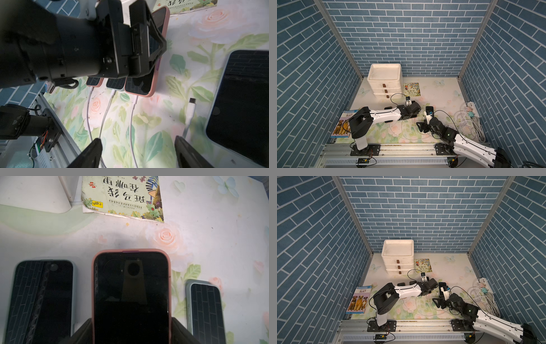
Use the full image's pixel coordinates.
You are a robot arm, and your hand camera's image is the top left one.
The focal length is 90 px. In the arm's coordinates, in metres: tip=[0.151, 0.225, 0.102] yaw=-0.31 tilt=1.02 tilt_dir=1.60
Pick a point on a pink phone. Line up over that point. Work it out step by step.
Pink phone: at (145, 84)
Going straight down, the gripper lands at: (161, 140)
Error right in the picture ≈ -0.001 m
Error up in the picture ≈ 0.077 m
Picture right, in the arm's axes = (cos(yaw), sin(yaw)) = (cos(-0.31), sin(-0.31)) = (0.952, -0.305)
Picture up, in the arm's axes = (-sin(yaw), cos(yaw)) = (0.305, 0.952)
Move = error right × picture right + error up × picture up = -0.001 × (0.952, -0.305) + 0.077 × (0.305, 0.952) = (0.023, 0.074) m
New position = tip + move = (0.151, 0.225) + (0.023, 0.074) = (0.174, 0.299) m
Length of the move = √(0.023² + 0.074²) = 0.077 m
Lined up before the move (within 0.02 m)? 0.077 ≥ 0.02, so no
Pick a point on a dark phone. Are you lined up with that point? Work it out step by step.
Dark phone: at (240, 102)
Going straight down, the gripper lands at: (161, 140)
Error right in the picture ≈ 0.121 m
Error up in the picture ≈ 0.046 m
Picture right, in the arm's axes = (cos(yaw), sin(yaw)) = (cos(-0.31), sin(-0.31)) = (0.952, -0.305)
Picture up, in the arm's axes = (-sin(yaw), cos(yaw)) = (0.305, 0.952)
Move = error right × picture right + error up × picture up = 0.121 × (0.952, -0.305) + 0.046 × (0.305, 0.952) = (0.129, 0.007) m
New position = tip + move = (0.151, 0.225) + (0.129, 0.007) = (0.280, 0.232) m
Length of the move = √(0.129² + 0.007²) = 0.129 m
Lined up (within 0.02 m)? 0.129 ≥ 0.02, so no
